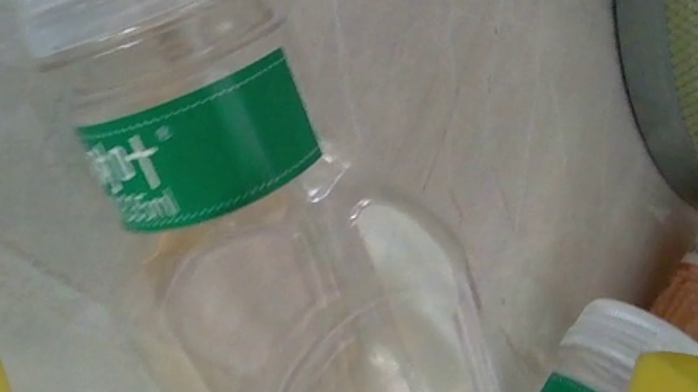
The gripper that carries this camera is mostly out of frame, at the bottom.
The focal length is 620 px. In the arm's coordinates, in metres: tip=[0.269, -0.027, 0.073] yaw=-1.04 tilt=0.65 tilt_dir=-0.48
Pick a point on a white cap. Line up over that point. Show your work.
White cap: pixel (620, 331)
Where the gripper would land: (184, 287)
Offset right in the image ≈ 0.117 m
Offset up in the image ≈ -0.027 m
Image right, in the arm's axes = (cos(yaw), sin(yaw)) = (cos(-1.04), sin(-1.04)) = (0.506, -0.862)
Image up, in the arm's axes = (-sin(yaw), cos(yaw)) = (0.862, 0.506)
Move = offset right * image right + offset up * image up = 0.117 * (0.506, -0.862) + (-0.027) * (0.862, 0.506) = (0.036, -0.115) m
Goal = tip + move = (0.269, -0.027) + (0.036, -0.115) = (0.305, -0.142) m
Length of the move = sqrt(0.036^2 + (-0.115)^2) = 0.121 m
Lined up to begin with (within 0.02 m)? 0.121 >= 0.02, so no
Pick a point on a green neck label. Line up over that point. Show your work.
Green neck label: pixel (181, 163)
Where the gripper would land: (184, 287)
Offset right in the image ≈ -0.017 m
Offset up in the image ≈ 0.034 m
Image right, in the arm's axes = (cos(yaw), sin(yaw)) = (cos(-1.04), sin(-1.04)) = (0.506, -0.862)
Image up, in the arm's axes = (-sin(yaw), cos(yaw)) = (0.862, 0.506)
Move = offset right * image right + offset up * image up = -0.017 * (0.506, -0.862) + 0.034 * (0.862, 0.506) = (0.021, 0.032) m
Goal = tip + move = (0.269, -0.027) + (0.021, 0.032) = (0.290, 0.005) m
Length of the move = sqrt(0.021^2 + 0.032^2) = 0.038 m
Lined up to begin with (within 0.02 m)? 0.038 >= 0.02, so no
